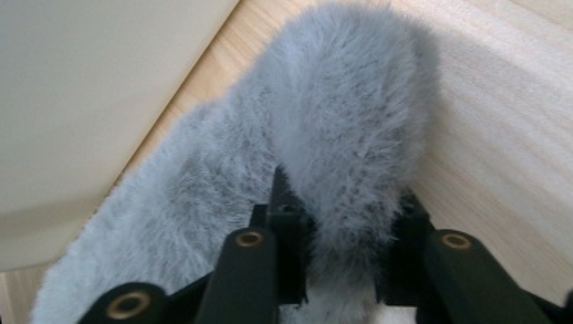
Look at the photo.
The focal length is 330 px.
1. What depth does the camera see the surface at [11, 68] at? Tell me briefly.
The estimated depth of the surface at [11, 68] from the camera is 126mm.
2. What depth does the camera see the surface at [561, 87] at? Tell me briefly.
The estimated depth of the surface at [561, 87] from the camera is 99mm.
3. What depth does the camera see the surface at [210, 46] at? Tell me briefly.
The estimated depth of the surface at [210, 46] from the camera is 189mm.
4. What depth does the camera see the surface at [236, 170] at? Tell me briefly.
The estimated depth of the surface at [236, 170] from the camera is 97mm.
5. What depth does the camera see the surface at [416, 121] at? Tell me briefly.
The estimated depth of the surface at [416, 121] from the camera is 77mm.
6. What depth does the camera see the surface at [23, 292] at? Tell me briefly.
The estimated depth of the surface at [23, 292] from the camera is 248mm.
